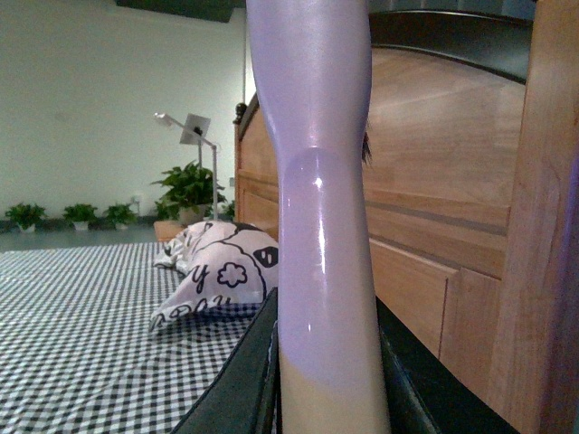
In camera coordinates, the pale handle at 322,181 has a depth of four inches.
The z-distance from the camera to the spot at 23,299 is thirty-eight inches.
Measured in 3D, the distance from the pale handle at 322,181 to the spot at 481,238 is sixteen inches.
